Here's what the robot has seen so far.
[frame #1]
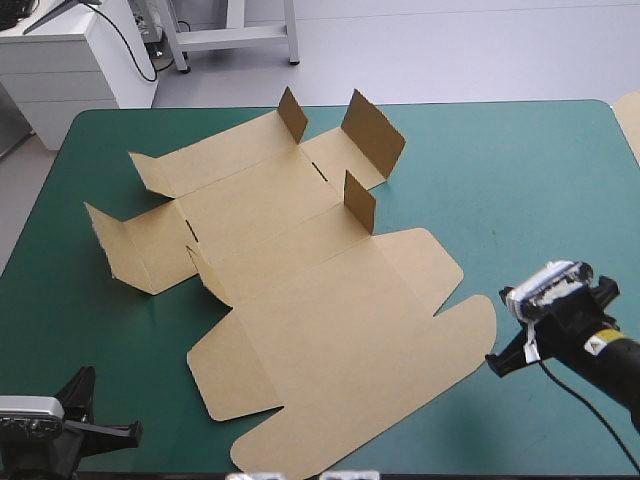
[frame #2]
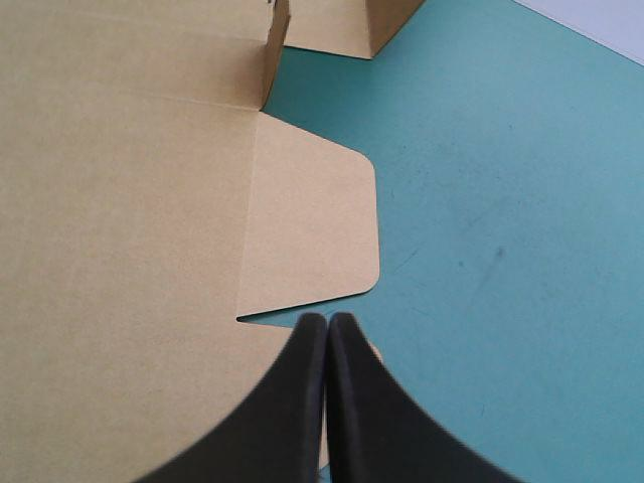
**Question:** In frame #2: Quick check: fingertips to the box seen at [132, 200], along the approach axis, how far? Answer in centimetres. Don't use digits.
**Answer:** Twenty-three centimetres

